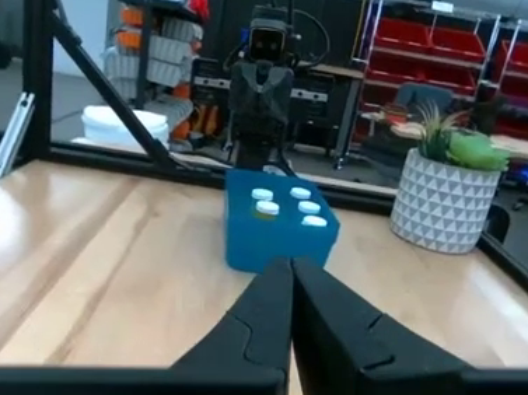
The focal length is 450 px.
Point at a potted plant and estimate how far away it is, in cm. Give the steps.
Location: (454, 167)
Edges: (434, 250), (464, 129)
Apparent size = sqrt((464 - 434)**2 + (250 - 129)**2) = 125 px
Actual size ~ 17.7 cm
Distance = focal length * actual size / apparent size = 450 * 17.7 / 125 = 63.7 cm
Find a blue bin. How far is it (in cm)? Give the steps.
Location: (261, 240)
Edges: (224, 221), (338, 221)
Apparent size = 338 - 224 = 114 px
Actual size ~ 13.0 cm
Distance = focal length * actual size / apparent size = 450 * 13.0 / 114 = 51.3 cm
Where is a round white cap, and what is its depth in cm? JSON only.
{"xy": [311, 208], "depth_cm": 55.0}
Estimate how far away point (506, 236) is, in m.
0.775
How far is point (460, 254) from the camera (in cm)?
65.3
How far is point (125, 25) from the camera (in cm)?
275.9
